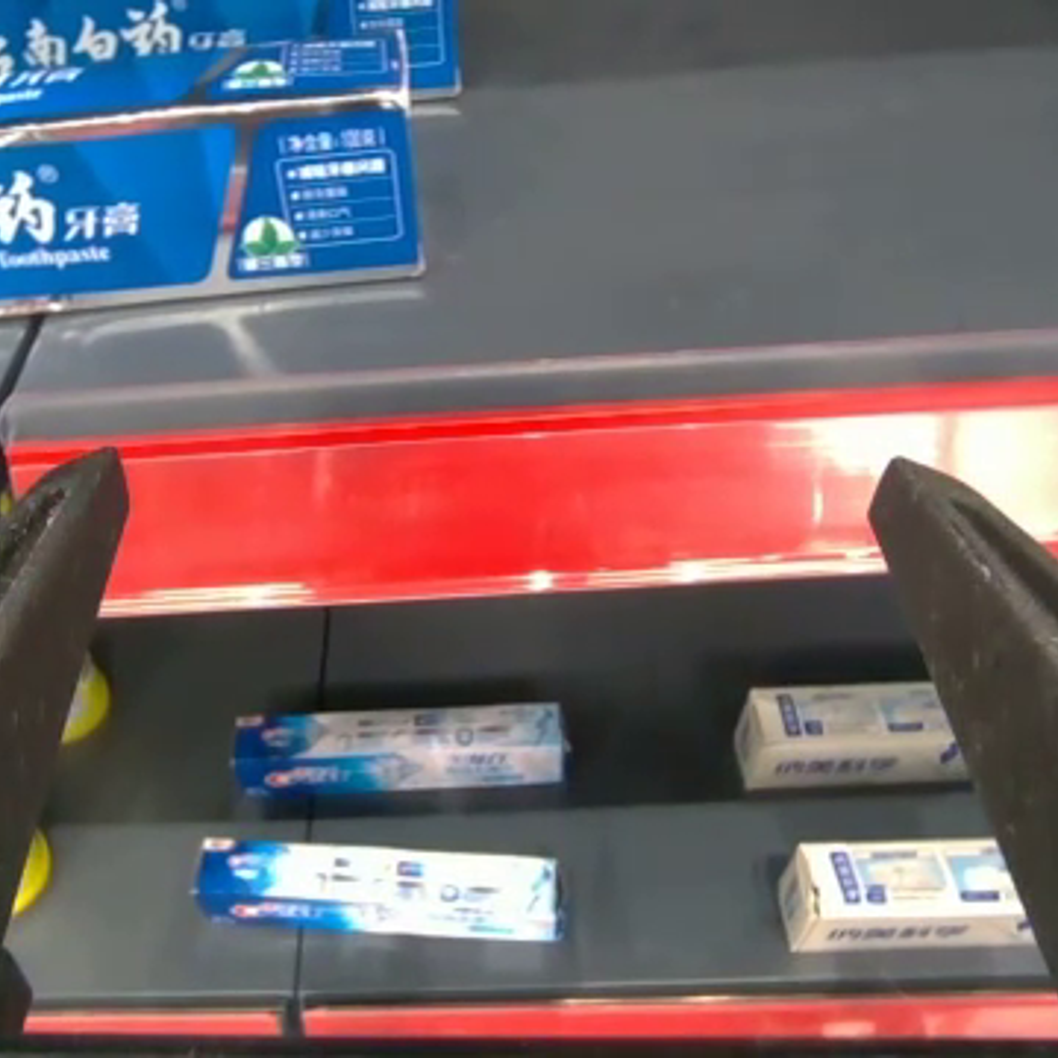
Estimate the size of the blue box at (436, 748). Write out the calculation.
Physical span ≈ 20.8 cm
Endpoints: (233, 758), (562, 743)
Apparent span = √((562 - 233)² + (758 - 743)²) = 329 px
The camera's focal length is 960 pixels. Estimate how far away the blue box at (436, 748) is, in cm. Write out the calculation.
Depth = focal length · physical span / apparent span = 960 · 20.8 / 329 = 60.7 cm
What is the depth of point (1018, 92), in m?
0.285
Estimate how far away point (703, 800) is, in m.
0.594
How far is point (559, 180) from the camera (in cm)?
26.7
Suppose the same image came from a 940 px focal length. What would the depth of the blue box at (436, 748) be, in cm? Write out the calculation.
Depth = focal length · physical span / apparent span = 940 · 20.8 / 329 = 59.4 cm
